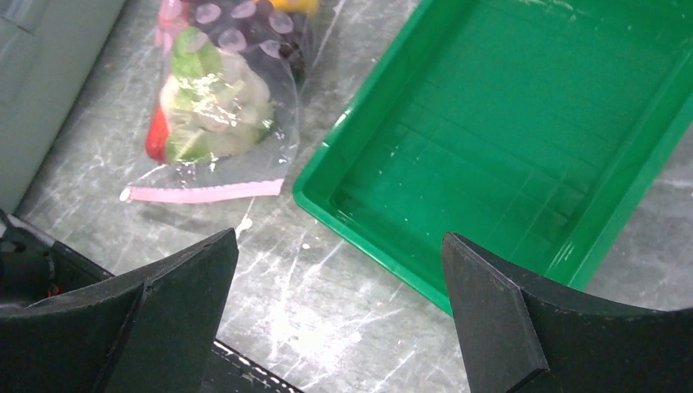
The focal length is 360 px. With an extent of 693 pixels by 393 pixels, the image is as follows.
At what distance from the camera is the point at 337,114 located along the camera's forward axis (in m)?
0.411

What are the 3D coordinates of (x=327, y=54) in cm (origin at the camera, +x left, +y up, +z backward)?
(3.1, 17.1, -43.2)

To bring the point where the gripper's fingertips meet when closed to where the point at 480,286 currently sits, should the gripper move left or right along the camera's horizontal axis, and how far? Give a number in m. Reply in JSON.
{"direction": "right", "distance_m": 0.043}

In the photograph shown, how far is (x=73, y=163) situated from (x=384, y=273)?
0.472 metres

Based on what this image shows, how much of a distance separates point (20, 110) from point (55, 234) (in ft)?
0.551

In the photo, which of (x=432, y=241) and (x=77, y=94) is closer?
(x=432, y=241)

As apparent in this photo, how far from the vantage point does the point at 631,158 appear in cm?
29.8

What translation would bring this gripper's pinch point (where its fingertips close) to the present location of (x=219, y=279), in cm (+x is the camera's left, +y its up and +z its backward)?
(4.4, -1.3, 1.9)

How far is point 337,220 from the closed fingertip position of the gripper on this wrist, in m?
0.169

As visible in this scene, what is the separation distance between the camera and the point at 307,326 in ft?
1.213

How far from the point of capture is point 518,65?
368 millimetres

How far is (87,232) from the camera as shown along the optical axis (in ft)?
1.540

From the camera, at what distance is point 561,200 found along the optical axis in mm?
333

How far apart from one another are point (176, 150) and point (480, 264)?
360 mm

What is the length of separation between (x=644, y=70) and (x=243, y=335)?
1.599ft

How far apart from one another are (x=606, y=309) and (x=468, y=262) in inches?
1.93

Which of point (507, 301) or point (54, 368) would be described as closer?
point (54, 368)

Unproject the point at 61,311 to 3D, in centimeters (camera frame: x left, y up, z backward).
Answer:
(5.3, -2.1, -6.4)

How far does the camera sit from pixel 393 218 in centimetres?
36.7

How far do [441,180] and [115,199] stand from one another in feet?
1.383

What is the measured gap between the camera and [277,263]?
0.392 m

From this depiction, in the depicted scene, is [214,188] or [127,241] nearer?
[214,188]

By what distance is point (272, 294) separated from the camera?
38.6 cm

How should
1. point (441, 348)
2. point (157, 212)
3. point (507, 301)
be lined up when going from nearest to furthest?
point (507, 301)
point (441, 348)
point (157, 212)

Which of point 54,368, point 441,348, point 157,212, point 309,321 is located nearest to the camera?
point 54,368

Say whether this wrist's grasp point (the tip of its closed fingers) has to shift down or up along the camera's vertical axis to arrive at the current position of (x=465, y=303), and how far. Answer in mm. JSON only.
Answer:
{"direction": "down", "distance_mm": 18}

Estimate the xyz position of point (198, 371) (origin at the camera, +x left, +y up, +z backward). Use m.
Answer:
(0.050, -0.057, -0.114)
